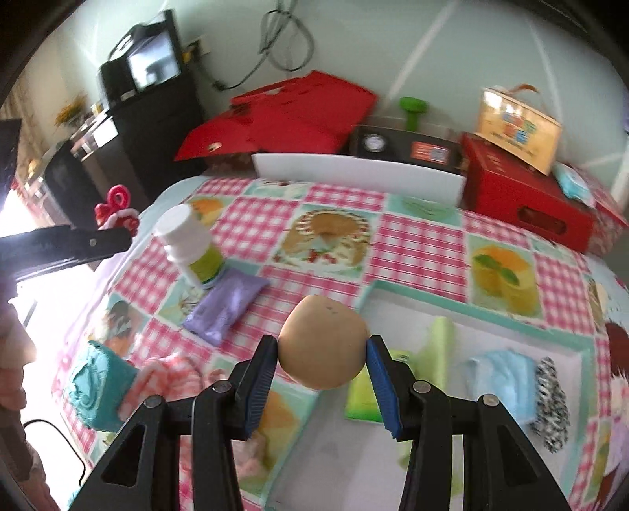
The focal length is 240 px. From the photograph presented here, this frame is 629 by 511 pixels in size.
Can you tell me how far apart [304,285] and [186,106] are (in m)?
0.706

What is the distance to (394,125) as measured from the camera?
1.732 ft

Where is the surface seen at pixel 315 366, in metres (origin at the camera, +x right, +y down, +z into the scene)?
(-0.002, 0.043, 0.110)

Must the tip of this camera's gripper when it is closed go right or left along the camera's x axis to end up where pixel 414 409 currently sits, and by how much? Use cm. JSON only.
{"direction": "right", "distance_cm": 3.1}

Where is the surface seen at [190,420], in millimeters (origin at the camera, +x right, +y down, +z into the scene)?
(-43, 48, 62)

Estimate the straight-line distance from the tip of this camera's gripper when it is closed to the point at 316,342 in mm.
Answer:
19

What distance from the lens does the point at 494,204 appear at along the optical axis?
339mm

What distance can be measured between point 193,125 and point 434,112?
701 mm

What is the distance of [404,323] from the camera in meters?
0.221

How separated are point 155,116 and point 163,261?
0.496m

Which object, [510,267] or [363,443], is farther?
[510,267]

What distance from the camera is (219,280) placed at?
27.4 centimetres

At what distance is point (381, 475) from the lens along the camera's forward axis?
13.9 centimetres

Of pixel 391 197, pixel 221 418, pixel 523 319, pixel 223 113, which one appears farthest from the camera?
pixel 223 113

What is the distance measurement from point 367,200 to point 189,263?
25.5 cm

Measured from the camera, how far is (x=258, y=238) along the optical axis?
321 millimetres

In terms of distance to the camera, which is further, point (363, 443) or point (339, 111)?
point (339, 111)

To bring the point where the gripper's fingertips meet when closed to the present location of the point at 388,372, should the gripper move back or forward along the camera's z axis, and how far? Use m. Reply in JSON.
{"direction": "back", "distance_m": 0.044}

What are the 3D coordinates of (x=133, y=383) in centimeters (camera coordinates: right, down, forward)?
(-16.6, 9.5, 15.3)

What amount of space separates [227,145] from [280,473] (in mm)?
600

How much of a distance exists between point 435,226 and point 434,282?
9.4 cm

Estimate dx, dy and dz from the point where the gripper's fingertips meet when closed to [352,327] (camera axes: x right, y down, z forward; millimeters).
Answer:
(16, -12, -12)

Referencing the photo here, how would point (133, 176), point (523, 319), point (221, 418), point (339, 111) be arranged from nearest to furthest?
1. point (221, 418)
2. point (523, 319)
3. point (339, 111)
4. point (133, 176)

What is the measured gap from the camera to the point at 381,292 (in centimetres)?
23.0

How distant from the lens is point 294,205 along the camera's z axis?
1.147ft

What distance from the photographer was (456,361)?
19.0 centimetres

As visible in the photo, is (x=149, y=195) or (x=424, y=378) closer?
(x=424, y=378)
